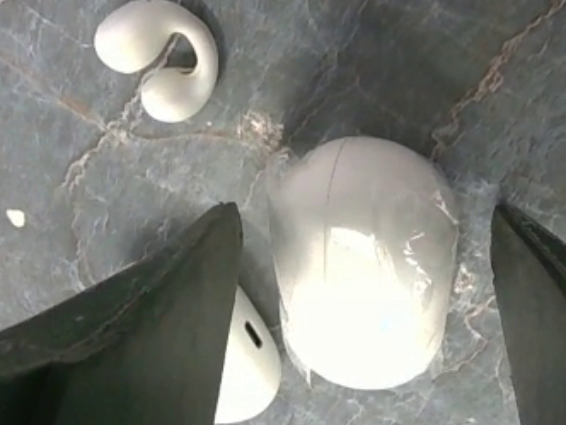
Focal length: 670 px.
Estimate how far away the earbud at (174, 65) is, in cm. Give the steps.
Physical span ≈ 2.7 cm
Edge pixels: (122, 7), (206, 102)
Apparent span = √((206 - 122)² + (102 - 7)²) = 127 px
Depth = focal length × physical span / apparent span = 670 × 2.7 / 127 = 14.2 cm
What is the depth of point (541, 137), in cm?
13.9
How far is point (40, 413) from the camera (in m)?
0.058
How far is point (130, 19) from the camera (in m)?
0.140
